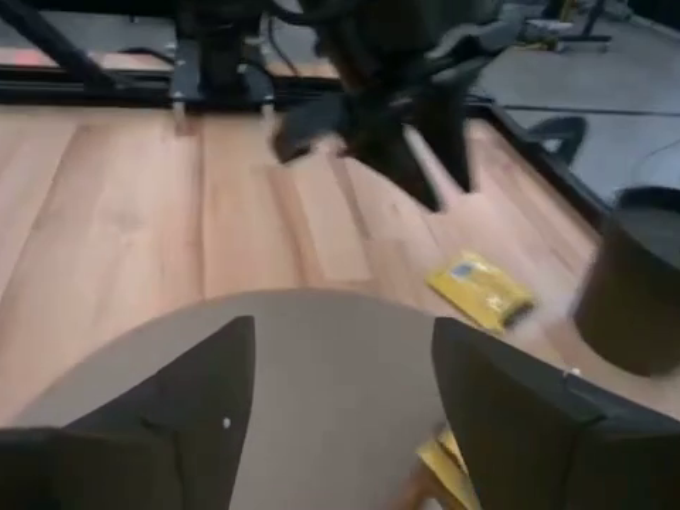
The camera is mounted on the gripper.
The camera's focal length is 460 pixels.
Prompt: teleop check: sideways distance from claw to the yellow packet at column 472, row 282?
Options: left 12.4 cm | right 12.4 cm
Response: right 12.4 cm

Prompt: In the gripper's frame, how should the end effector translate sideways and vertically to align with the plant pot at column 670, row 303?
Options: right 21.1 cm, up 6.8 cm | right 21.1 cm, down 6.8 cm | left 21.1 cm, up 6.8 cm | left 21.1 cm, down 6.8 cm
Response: right 21.1 cm, down 6.8 cm

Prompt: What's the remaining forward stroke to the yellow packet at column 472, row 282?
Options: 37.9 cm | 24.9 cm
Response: 24.9 cm

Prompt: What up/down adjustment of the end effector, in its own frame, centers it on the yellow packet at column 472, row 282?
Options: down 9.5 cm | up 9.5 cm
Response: down 9.5 cm

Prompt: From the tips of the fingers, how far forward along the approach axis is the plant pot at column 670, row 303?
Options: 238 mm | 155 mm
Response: 155 mm

